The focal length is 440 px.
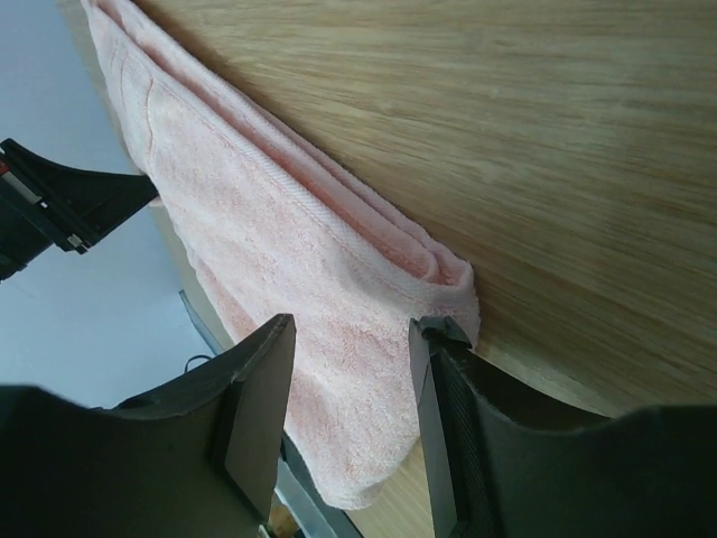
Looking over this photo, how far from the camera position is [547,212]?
0.10m

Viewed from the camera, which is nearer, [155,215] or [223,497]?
[223,497]

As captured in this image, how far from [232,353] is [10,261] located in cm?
34.6

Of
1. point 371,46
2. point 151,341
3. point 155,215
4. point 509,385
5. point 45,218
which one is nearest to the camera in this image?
point 509,385

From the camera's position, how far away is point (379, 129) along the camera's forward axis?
0.13 meters

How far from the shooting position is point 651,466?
0.04 metres

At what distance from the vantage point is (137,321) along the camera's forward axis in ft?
2.76

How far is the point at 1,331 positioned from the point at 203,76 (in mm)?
740

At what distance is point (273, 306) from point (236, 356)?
0.431 feet

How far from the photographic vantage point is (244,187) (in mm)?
196

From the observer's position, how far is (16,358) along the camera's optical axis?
2.405 ft

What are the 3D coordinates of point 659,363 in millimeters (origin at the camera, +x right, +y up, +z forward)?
(62, -20, 90)

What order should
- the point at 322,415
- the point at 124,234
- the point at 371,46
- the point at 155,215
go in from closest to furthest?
the point at 371,46, the point at 322,415, the point at 155,215, the point at 124,234

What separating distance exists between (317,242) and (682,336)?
0.380 feet

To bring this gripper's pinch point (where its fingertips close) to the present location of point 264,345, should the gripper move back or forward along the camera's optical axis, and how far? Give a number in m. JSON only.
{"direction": "back", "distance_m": 0.040}

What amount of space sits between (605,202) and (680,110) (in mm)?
20

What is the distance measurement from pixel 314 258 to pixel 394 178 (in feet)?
0.17

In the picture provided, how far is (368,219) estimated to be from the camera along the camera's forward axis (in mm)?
146

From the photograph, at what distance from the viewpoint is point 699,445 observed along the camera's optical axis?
32 mm

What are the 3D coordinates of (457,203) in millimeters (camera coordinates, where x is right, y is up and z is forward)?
(26, 17, 117)

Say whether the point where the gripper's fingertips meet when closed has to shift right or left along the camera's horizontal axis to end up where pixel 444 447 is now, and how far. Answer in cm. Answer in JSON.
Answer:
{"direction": "right", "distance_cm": 2.2}

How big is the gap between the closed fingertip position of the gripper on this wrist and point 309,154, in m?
0.07

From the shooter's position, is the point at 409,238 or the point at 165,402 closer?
the point at 165,402

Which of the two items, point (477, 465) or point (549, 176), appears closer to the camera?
point (477, 465)

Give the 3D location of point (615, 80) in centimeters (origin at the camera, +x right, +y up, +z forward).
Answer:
(4.3, 3.2, 7.3)

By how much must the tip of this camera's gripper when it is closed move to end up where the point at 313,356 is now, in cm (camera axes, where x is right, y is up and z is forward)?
(-2.0, -2.6, 6.8)

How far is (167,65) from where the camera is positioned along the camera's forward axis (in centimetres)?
22.7
